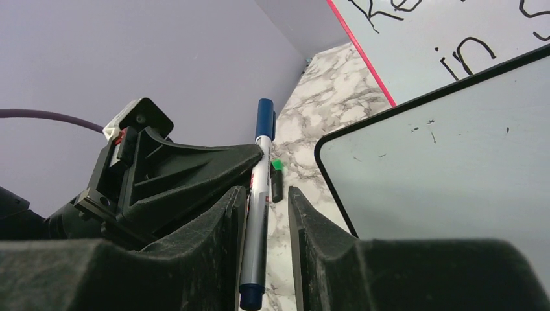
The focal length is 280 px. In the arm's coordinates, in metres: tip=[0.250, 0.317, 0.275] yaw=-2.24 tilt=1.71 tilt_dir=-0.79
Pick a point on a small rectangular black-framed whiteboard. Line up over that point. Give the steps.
Small rectangular black-framed whiteboard: at (436, 168)
Where the gripper would land: (266, 192)
Gap right in the image ≈ 0.074 m
Gap up in the image ≈ 0.051 m
Image right, in the arm's axes = (cos(yaw), sin(yaw)) = (cos(-2.24), sin(-2.24)) = (-0.620, -0.784)
Image up, in the arm's axes = (-sin(yaw), cos(yaw)) = (0.784, -0.620)
Move = gap right · image right + gap up · image up = 0.074 · (-0.620, -0.784) + 0.051 · (0.784, -0.620) = (-0.006, -0.090) m
New position = tip + move = (0.250, 0.317) + (-0.006, -0.090) = (0.244, 0.227) m
Length of the move = √((-0.006)² + (-0.090)²) = 0.090 m
Lined up before moving (within 0.02 m)? 0.090 ≥ 0.02, so no
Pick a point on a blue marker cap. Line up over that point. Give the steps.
Blue marker cap: at (266, 119)
Where the gripper would land: (266, 192)
Gap right in the image ≈ 0.005 m
Gap up in the image ≈ 0.059 m
Image right, in the arm's axes = (cos(yaw), sin(yaw)) = (cos(-2.24), sin(-2.24)) = (-0.620, -0.784)
Image up, in the arm's axes = (-sin(yaw), cos(yaw)) = (0.784, -0.620)
Move = gap right · image right + gap up · image up = 0.005 · (-0.620, -0.784) + 0.059 · (0.784, -0.620) = (0.043, -0.040) m
New position = tip + move = (0.250, 0.317) + (0.043, -0.040) = (0.293, 0.277) m
Length of the move = √(0.043² + (-0.040)²) = 0.059 m
Lined up before moving (within 0.02 m)? 0.059 ≥ 0.02, so no
